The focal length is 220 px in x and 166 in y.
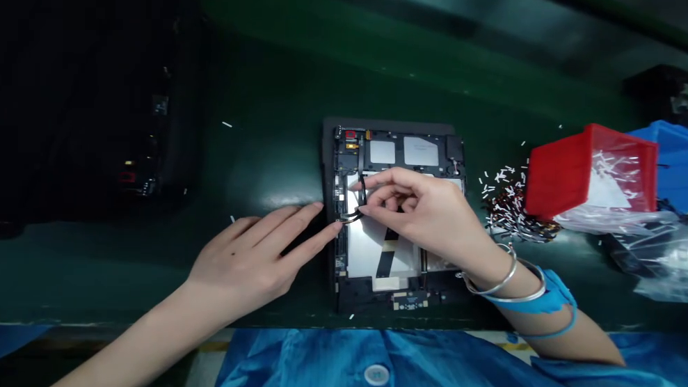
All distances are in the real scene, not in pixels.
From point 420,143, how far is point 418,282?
7.61 inches

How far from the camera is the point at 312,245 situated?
6.78 inches

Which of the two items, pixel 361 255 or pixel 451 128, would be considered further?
pixel 451 128

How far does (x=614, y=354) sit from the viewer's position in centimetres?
17.3

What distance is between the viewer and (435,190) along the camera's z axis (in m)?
0.154

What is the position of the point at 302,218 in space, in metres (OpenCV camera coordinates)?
(-0.033, 0.027, 0.173)

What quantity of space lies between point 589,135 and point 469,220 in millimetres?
216

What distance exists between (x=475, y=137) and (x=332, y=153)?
0.202 metres

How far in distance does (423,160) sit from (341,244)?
0.148 meters

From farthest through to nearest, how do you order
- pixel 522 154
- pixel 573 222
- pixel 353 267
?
pixel 522 154 → pixel 573 222 → pixel 353 267

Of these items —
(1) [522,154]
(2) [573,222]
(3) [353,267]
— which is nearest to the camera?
(3) [353,267]

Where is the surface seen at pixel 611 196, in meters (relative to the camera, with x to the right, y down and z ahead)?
(0.314, 0.005, 0.241)

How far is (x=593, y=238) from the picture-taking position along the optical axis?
30.2cm

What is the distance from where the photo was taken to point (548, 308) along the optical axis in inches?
6.17

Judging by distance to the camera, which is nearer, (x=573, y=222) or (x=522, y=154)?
(x=573, y=222)

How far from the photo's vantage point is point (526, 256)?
275 mm

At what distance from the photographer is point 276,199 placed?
9.28 inches

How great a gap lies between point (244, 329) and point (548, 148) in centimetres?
52.9

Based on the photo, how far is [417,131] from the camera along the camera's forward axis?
0.240 m

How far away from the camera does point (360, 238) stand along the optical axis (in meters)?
0.209

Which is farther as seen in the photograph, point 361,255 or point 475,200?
point 475,200

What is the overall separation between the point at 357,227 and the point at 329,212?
3.4 cm

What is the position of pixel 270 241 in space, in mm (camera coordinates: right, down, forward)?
(-53, 46, 156)
